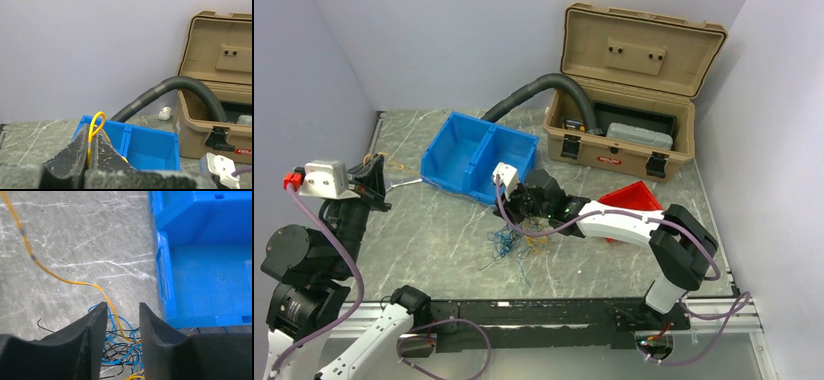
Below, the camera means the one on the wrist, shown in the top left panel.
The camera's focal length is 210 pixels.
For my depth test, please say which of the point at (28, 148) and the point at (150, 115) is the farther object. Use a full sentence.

As for the point at (28, 148) and the point at (150, 115), the farther away is the point at (150, 115).

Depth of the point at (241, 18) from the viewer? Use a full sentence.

The depth of the point at (241, 18) is 715 mm.

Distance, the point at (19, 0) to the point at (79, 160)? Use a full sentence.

In the real scene, the point at (19, 0) and the point at (79, 160) are separated by 659 mm, point to point.

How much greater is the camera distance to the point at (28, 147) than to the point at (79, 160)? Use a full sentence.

The depth gap between the point at (79, 160) and the farther point at (28, 147) is 613 mm.

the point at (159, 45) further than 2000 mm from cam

No

